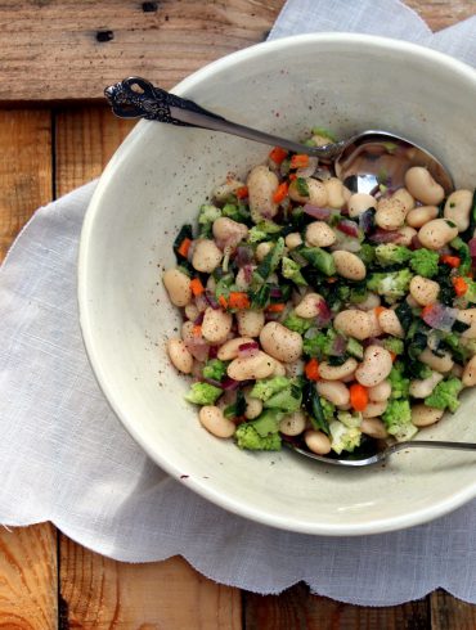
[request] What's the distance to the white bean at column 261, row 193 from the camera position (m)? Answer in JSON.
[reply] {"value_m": 0.706}
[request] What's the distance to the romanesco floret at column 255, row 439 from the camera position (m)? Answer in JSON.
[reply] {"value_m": 0.693}
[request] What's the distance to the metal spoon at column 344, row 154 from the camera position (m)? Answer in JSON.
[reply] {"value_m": 0.720}
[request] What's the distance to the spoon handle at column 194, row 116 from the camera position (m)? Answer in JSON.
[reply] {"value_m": 0.672}
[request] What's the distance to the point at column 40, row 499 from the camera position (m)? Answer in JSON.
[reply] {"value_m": 0.762}
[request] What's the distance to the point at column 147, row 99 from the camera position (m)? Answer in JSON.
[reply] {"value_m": 0.657}
